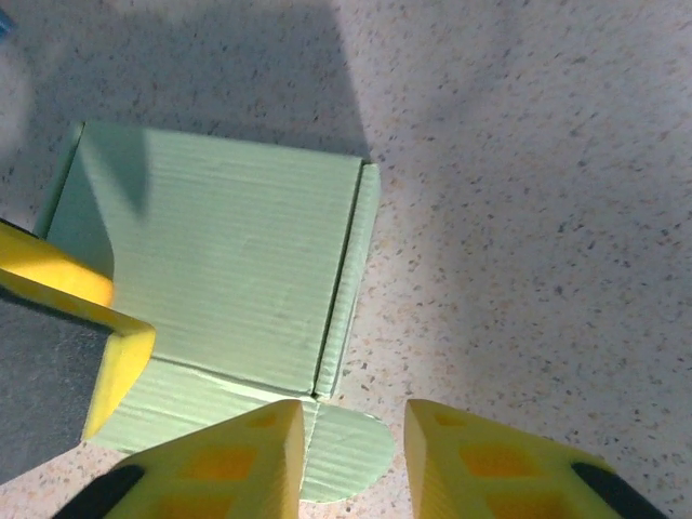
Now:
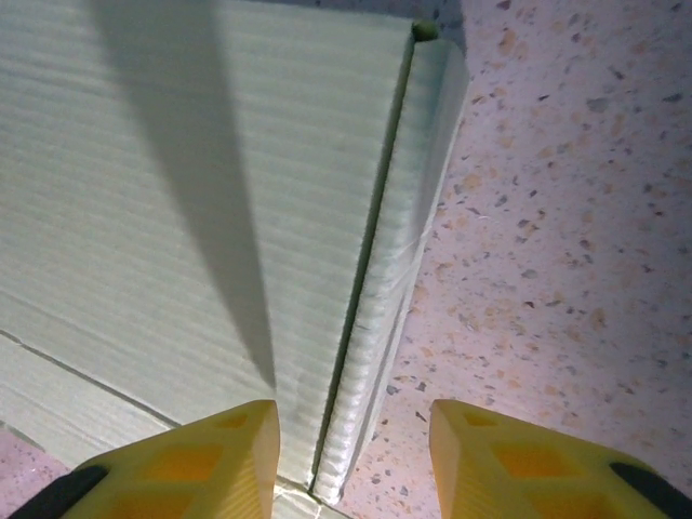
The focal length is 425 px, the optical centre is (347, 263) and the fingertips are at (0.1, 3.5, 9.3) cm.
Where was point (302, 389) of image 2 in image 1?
[308, 327]
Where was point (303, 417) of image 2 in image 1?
[309, 345]
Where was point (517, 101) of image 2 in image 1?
[401, 206]
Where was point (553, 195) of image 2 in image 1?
[423, 247]
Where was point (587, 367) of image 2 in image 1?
[453, 335]
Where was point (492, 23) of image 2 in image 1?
[387, 174]
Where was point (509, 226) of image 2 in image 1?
[404, 264]
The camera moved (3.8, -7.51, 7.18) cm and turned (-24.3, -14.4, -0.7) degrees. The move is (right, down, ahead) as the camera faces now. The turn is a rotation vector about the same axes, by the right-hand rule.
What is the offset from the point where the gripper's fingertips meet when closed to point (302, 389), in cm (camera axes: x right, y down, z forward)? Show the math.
In image 1: (308, 327)
Lens distortion: small
With the camera's turn undone = (308, 327) rotated by (24.3, 14.4, 0.7) degrees = (418, 142)
Shift in y = 142 - 389 = -247 px
Pixels from centre = 142 - 263 = -121 px
Depth = (focal length × move down - pixels from centre × move ahead) / shift = (425 × (-7.51) - (-121) × 7.18) / (-247) = (-3191.75 - (-868.78)) / (-247) = -2322.97 / (-247) = 9.4 cm
Right of the camera = (x - centre x) × depth / focal length = (302 - 347) × 9.4 / 425 = -1.0 cm
Down from the camera = (y - centre y) × depth / focal length = (389 - 263) × 9.4 / 425 = 2.8 cm
From the fingertips = (right, down, depth) - fingertips = (-1.0, 2.8, 9.4) - (0.1, 3.5, 9.3) = (-1.1, -0.7, 0.1) cm
Would the fingertips close on that exact spot? yes
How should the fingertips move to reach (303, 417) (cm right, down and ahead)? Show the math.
In image 1: (309, 345)
Lens distortion: small
With the camera's turn undone = (309, 345) rotated by (24.3, 14.4, 0.7) degrees = (418, 161)
Shift in y = 161 - 417 = -256 px
Pixels from centre = 161 - 263 = -102 px
Depth = (focal length × move down - pixels from centre × move ahead) / shift = (425 × (-7.51) - (-102) × 7.18) / (-256) = (-3191.75 - (-732.36)) / (-256) = -2459.39 / (-256) = 9.6 cm
Right of the camera = (x - centre x) × depth / focal length = (303 - 347) × 9.6 / 425 = -1.0 cm
Down from the camera = (y - centre y) × depth / focal length = (417 - 263) × 9.6 / 425 = 3.5 cm
From the fingertips = (right, down, depth) - fingertips = (-1.0, 3.5, 9.6) - (0.1, 3.5, 9.3) = (-1.1, 0.0, 0.3) cm
Would the fingertips close on that exact spot? yes
